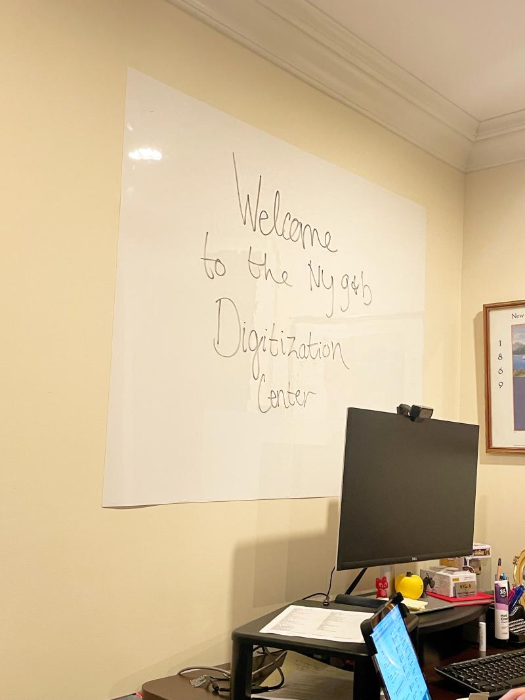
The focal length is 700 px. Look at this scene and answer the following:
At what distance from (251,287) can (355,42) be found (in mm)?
799

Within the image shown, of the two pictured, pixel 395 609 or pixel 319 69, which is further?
pixel 319 69

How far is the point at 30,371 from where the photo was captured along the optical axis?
132cm

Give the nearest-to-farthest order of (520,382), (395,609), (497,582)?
(395,609) → (497,582) → (520,382)

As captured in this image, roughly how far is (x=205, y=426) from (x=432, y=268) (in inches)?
46.7

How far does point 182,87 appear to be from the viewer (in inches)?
64.5

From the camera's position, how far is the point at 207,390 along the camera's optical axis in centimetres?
164

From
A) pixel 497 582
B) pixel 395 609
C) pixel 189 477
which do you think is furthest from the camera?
pixel 497 582

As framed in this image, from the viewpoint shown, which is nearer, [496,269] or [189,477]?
[189,477]

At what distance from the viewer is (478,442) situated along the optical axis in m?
2.34

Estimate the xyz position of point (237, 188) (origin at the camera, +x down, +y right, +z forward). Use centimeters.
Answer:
(-41, -6, 175)

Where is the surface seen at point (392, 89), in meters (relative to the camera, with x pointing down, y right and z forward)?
(-0.81, 0.41, 2.18)

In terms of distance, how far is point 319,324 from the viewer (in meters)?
1.96

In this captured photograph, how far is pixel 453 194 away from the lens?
102 inches

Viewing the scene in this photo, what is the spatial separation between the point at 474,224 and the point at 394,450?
3.89 feet

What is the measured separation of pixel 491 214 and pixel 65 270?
173cm

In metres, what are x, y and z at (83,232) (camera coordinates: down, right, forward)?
(-0.24, -0.37, 1.43)

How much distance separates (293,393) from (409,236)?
31.0 inches

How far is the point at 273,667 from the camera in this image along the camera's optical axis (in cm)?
144

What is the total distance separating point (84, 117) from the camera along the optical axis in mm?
1441

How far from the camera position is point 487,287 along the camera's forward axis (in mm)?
2533

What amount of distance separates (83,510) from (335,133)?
1.31m

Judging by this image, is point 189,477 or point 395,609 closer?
point 395,609
